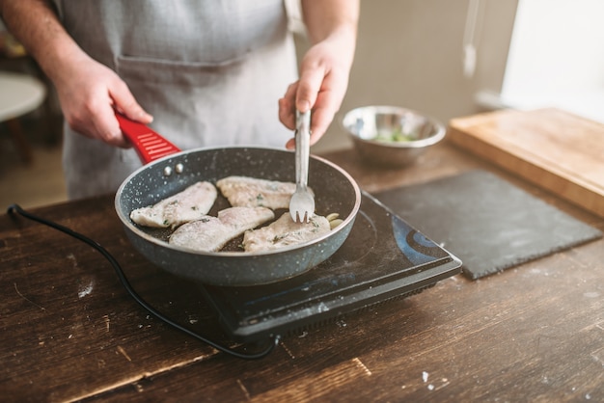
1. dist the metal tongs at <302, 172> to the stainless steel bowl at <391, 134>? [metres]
approximately 0.43 m
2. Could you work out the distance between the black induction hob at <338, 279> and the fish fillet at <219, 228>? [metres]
approximately 0.15 m
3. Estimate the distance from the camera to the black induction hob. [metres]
approximately 0.75 m
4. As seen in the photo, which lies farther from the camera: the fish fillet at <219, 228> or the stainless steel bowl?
the stainless steel bowl
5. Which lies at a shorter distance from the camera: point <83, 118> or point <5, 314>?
point <5, 314>
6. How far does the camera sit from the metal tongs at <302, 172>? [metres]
approximately 0.83 m
